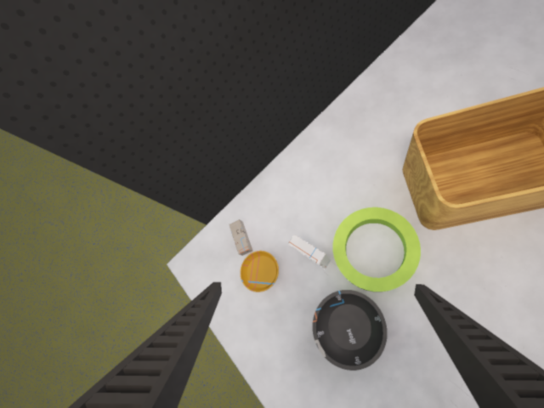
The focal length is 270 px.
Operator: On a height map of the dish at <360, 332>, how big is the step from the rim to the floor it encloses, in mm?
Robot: 21 mm
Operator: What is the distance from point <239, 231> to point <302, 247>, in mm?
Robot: 121 mm
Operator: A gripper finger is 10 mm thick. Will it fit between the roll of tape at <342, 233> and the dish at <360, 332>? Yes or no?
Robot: no
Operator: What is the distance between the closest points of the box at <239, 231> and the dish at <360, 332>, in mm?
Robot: 126 mm
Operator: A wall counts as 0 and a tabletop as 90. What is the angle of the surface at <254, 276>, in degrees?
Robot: 90 degrees
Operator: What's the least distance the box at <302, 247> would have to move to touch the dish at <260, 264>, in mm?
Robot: 32 mm
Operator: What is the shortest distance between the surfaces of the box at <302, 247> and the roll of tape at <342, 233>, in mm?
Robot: 7 mm
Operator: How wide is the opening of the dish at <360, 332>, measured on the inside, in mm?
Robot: 79 mm
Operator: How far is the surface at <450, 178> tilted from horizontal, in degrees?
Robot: 0 degrees
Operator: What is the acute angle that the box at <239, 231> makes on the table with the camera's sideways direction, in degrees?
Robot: 69 degrees
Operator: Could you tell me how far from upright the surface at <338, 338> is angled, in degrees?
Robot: 89 degrees
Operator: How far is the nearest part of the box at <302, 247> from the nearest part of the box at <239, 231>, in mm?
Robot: 70 mm
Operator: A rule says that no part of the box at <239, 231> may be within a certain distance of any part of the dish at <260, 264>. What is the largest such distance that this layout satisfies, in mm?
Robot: 6 mm
